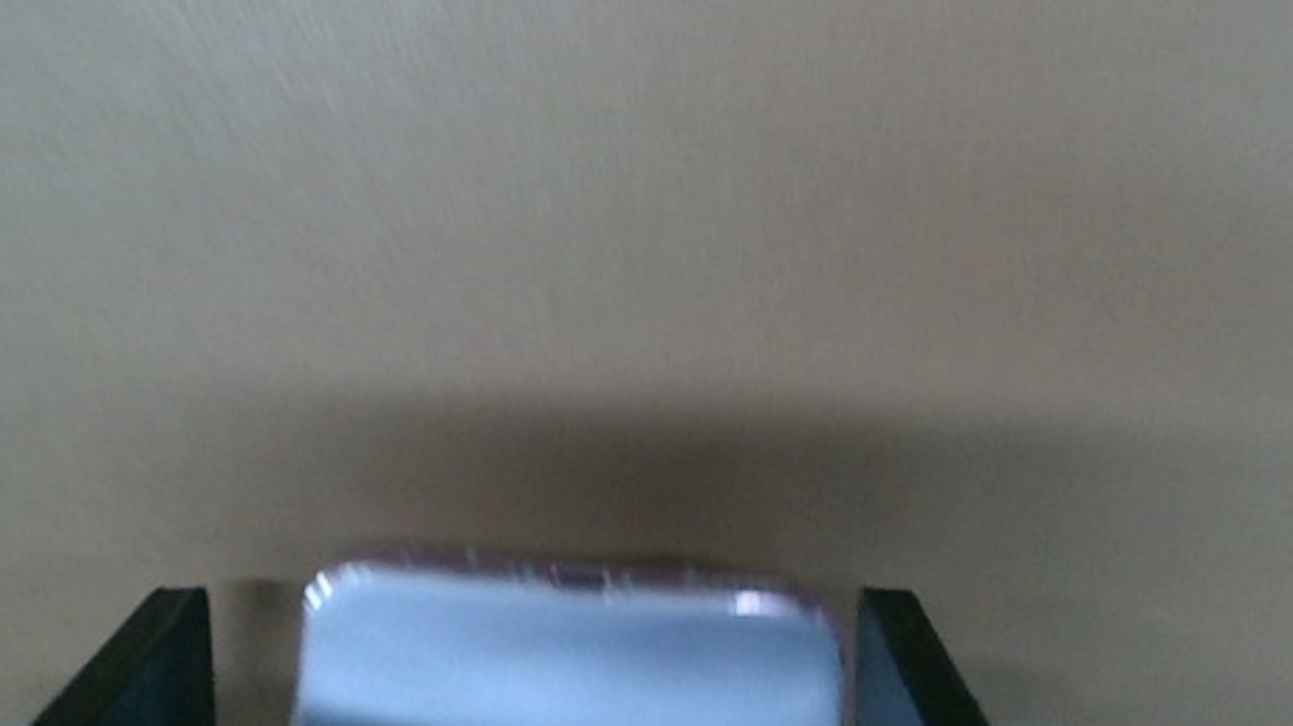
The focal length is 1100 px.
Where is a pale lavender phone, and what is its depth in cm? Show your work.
Pixel: (492, 713)
Opposite edges: (297, 713), (839, 713)
Size in the image = 839 - 297 = 542 px
True size ≈ 6.8 cm
Distance = focal length * true size / size in the image = 1100 * 6.8 / 542 = 13.8 cm
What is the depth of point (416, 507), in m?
0.163
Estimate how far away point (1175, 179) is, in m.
0.169
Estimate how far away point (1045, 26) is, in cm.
16.8
